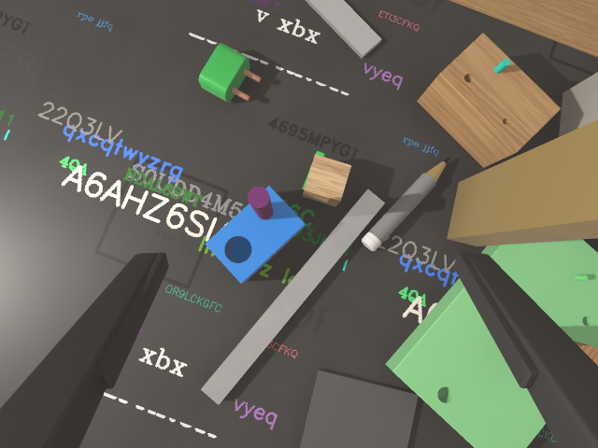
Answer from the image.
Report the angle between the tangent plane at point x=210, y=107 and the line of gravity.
90°
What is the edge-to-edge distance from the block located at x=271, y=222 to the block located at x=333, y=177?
0.7 inches
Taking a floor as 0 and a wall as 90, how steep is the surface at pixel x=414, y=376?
0°
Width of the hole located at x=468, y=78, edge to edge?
0.3 inches
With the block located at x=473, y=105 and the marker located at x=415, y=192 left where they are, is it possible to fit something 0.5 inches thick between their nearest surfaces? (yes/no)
yes
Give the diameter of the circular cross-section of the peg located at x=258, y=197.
0.5 inches
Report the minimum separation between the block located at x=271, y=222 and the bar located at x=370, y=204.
0.8 inches
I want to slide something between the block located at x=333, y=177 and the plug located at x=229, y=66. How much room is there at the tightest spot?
3.0 inches
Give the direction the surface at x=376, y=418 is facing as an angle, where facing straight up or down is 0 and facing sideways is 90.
0°
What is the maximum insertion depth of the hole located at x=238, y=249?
1.1 inches
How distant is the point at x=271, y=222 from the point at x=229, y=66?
5.3 inches
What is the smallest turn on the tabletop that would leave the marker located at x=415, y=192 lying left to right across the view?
46°
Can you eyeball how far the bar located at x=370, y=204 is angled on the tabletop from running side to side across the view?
50°
